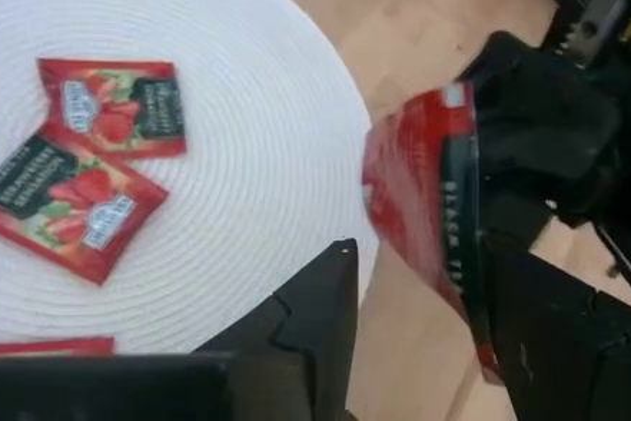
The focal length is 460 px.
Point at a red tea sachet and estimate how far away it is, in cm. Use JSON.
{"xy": [115, 98], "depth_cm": 27.8}
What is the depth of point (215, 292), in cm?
27.2
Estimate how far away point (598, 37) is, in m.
0.16
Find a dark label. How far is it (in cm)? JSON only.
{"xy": [42, 165], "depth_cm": 24.6}
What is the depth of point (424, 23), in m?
0.44
